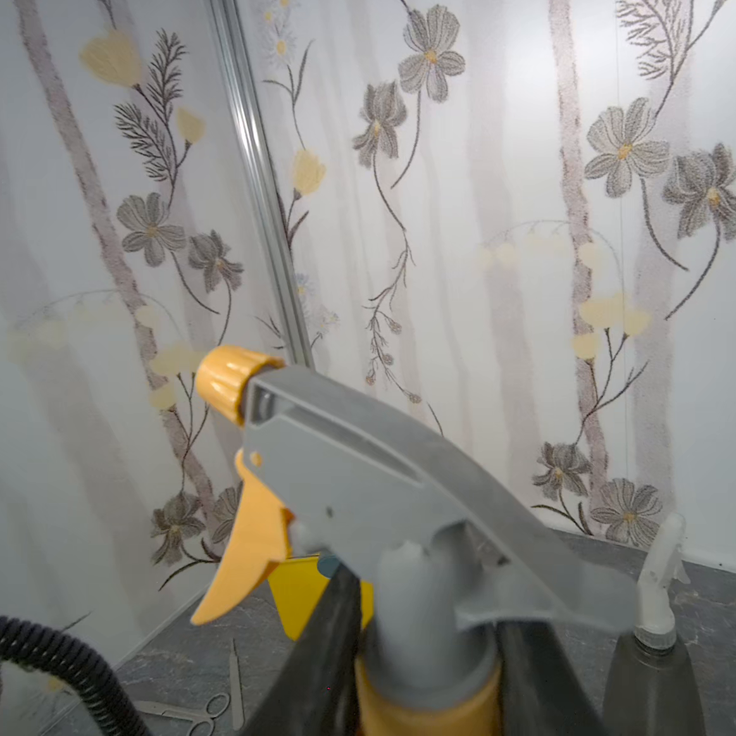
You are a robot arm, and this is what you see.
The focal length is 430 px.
Tell me the sideways offset of the spray nozzle at (662,563) relative to the end effector. Report lengths in centimeters.
18.4 to the right
what's the forward distance to the spray nozzle at (662,563) from the fingertips along the tool axis
Report lengths in centimeters. Digits only.
16.4
